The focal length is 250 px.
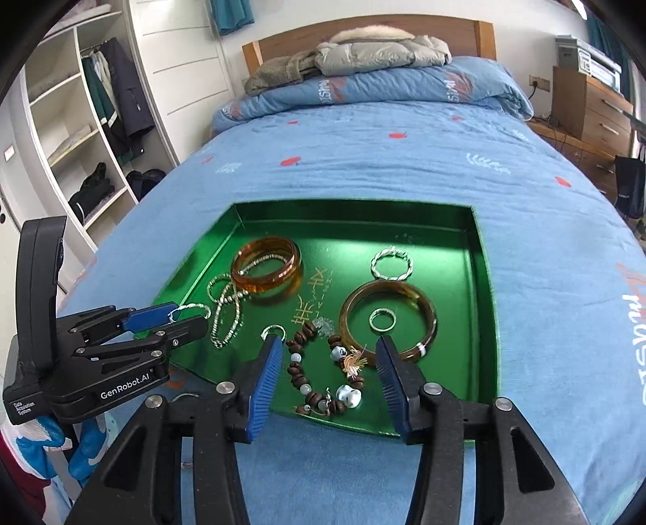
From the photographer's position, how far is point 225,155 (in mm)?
637

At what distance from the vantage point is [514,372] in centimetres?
13.9

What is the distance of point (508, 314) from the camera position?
171 millimetres

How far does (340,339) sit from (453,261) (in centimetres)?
13.3

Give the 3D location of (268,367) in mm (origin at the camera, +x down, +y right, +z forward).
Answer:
(36, -24, 92)

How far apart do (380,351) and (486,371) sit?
8.9 centimetres

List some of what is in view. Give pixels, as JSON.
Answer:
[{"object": "bead bracelet", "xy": [323, 372]}]

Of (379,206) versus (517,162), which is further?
(517,162)

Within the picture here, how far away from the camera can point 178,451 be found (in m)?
0.054

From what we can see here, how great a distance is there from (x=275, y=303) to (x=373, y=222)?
14.0 centimetres

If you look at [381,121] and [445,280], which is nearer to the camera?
[445,280]

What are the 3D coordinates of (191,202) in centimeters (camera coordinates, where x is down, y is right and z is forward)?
(-15.2, -28.6, 44.6)

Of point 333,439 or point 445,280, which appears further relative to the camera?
point 445,280

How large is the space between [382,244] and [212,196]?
0.361 meters

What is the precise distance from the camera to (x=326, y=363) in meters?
0.178

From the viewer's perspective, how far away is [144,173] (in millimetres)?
1124

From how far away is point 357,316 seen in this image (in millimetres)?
197

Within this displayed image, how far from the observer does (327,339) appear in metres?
0.191
